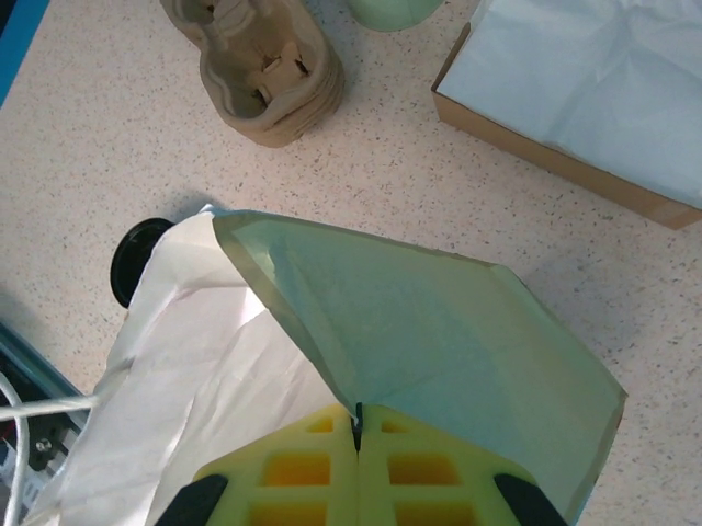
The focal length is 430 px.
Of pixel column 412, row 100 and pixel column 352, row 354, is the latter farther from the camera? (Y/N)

N.

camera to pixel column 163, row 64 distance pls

0.487 m.

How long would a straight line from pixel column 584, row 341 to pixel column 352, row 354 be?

0.294 m.

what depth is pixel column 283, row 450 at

0.071 m.

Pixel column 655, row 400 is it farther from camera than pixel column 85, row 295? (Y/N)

N.

